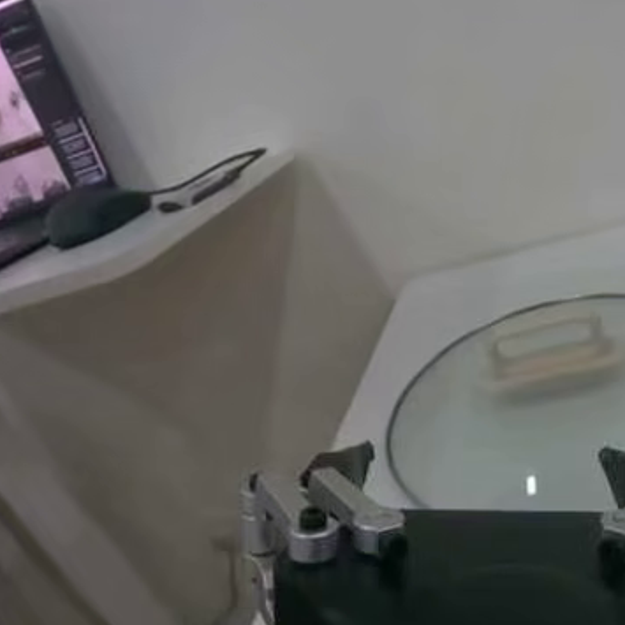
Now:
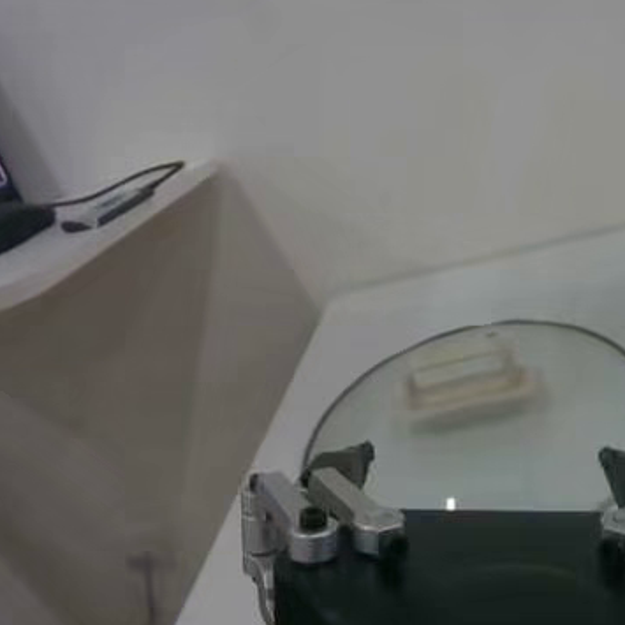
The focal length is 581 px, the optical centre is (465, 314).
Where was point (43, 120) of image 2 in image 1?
[137, 116]
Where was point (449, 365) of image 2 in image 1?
[535, 333]
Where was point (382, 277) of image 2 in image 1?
[457, 259]
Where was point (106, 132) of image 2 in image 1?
[194, 125]
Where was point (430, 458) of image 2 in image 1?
[517, 428]
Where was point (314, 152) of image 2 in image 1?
[389, 135]
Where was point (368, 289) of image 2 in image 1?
[443, 272]
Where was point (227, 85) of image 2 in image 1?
[306, 72]
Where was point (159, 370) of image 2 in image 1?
[242, 356]
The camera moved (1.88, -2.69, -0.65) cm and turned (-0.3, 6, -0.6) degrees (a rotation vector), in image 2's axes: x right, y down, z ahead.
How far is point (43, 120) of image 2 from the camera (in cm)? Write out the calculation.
In image 1: (137, 116)
Lens distortion: too large to triangulate
Estimated depth: about 67.2 cm
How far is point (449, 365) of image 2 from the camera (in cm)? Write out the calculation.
In image 1: (535, 333)
Lens distortion: small
With the camera's turn undone = (535, 333) rotated by (0.3, -6, 0.6) degrees = (474, 330)
Parallax in y = 330 - 365 = -35 px
Pixels from centre = 330 - 314 = 16 px
Depth = (focal length * move down - pixels from centre * move ahead) / parallax = (581 * (-2.69) - 16 * (-0.65)) / (-35) = (-1562.89 - (-10.4)) / (-35) = -1552.49 / (-35) = 44.4 cm
